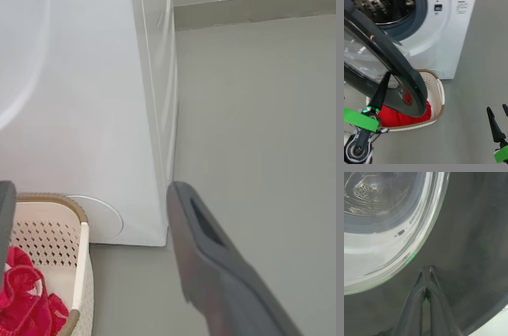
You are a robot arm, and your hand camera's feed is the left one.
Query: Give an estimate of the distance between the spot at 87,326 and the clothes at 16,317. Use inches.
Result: 3.2
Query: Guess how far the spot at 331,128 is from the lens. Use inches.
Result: 27.1
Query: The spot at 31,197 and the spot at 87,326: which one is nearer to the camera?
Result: spot at 87,326
